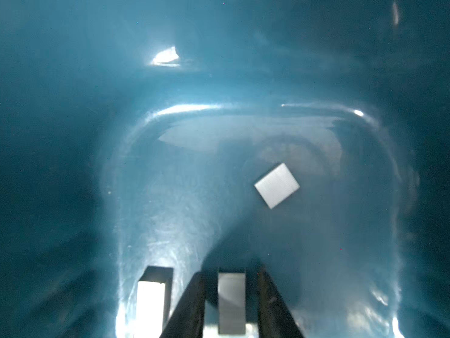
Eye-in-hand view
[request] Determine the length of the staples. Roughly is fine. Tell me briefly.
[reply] Around 28 mm long.
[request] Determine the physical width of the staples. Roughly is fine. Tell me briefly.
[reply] About 13 mm.
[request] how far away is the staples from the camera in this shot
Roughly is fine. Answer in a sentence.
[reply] I'd estimate 93 mm.
